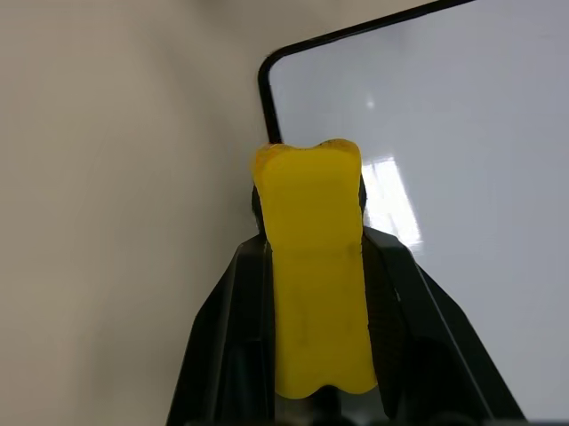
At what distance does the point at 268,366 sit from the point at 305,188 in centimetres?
4.3

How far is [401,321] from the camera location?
2.53 inches

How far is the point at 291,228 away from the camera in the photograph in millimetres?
87

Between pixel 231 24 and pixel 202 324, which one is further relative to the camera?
pixel 231 24

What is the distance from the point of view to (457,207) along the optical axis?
0.352 ft

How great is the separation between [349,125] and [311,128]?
1.3 centimetres

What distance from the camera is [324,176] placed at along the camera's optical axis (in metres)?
0.088

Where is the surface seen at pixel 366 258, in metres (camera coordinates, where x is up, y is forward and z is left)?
(-0.011, 0.084, -0.021)

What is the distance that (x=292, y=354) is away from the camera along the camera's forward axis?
8.3 centimetres

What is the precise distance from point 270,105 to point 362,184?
0.053 meters

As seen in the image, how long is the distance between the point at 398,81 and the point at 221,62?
0.068m

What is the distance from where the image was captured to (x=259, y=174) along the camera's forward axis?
0.294 ft

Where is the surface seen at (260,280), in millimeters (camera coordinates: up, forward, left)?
(-14, 75, 4)

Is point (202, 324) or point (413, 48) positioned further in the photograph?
point (413, 48)

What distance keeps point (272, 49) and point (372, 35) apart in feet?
0.126

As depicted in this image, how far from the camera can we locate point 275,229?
8.7 cm

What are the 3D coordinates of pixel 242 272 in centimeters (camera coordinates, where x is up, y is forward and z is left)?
(-1.3, 7.7, 0.8)

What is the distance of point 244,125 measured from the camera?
0.128 m

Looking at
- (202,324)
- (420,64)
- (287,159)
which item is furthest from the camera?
(420,64)

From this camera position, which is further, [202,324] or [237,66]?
[237,66]

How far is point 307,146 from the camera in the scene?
0.121 meters

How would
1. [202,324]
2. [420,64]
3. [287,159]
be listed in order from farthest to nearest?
[420,64], [287,159], [202,324]
